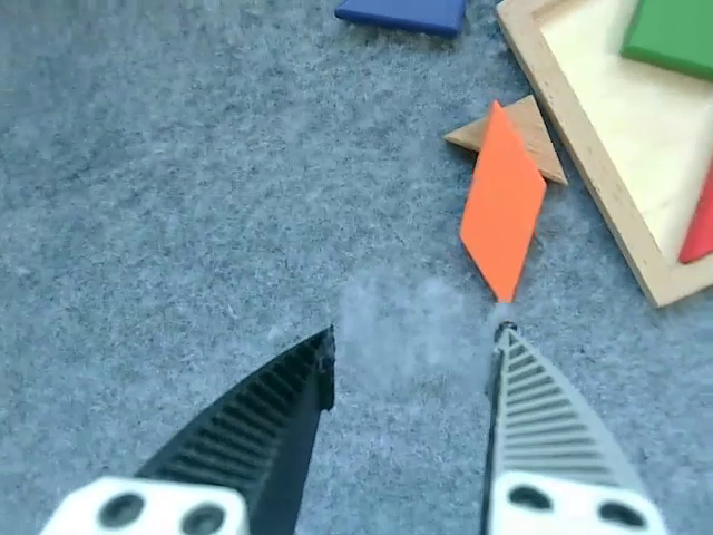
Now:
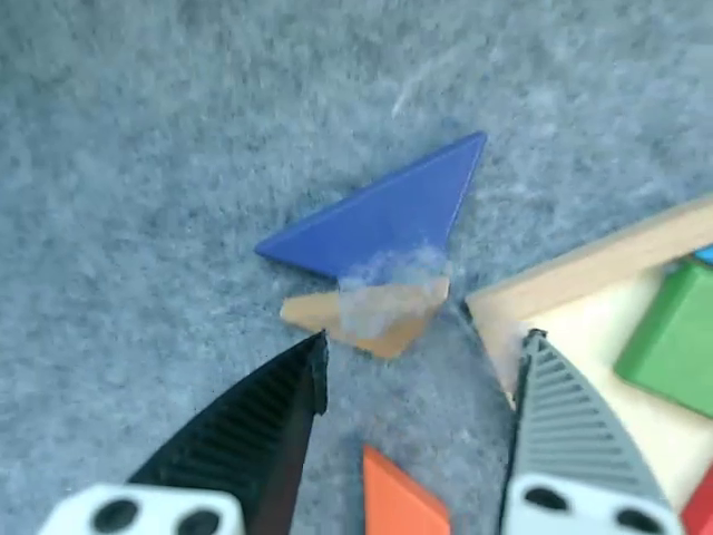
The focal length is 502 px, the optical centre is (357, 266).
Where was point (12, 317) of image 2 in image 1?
[159, 93]
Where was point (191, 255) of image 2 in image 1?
[284, 25]
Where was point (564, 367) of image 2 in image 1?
on the gripper
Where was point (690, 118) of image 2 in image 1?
out of view
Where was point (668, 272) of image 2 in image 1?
out of view
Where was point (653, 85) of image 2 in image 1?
out of view
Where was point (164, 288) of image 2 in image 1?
[265, 53]
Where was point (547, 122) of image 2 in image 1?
out of view
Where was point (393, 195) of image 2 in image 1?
out of view
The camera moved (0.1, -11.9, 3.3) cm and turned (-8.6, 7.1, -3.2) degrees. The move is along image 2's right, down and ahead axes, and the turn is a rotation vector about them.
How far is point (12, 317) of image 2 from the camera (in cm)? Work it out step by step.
Same point in image 1: (159, 93)
Lens distortion: small
With the camera's turn undone = (159, 93) rotated by (8.6, -7.1, 3.2) degrees = (79, -25)
Disparity in y = -25 - 317 = -342 px
Pixels from centre = -25 - 266 = -291 px
Depth = (focal length × move down - pixels from centre × move ahead) / disparity = (502 × (-11.9) - (-291) × 3.3) / (-342) = (-5973.8 - (-960.3)) / (-342) = -5013.5 / (-342) = 14.7 cm
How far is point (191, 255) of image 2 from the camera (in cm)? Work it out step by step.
Same point in image 1: (284, 25)
Lens distortion: small
With the camera's turn undone = (284, 25) rotated by (8.6, -7.1, 3.2) degrees = (227, -90)
Disparity in y = -90 - 255 = -345 px
Pixels from centre = -90 - 266 = -356 px
Depth = (focal length × move down - pixels from centre × move ahead) / disparity = (502 × (-11.9) - (-356) × 3.3) / (-345) = (-5973.8 - (-1174.8)) / (-345) = -4799 / (-345) = 13.9 cm
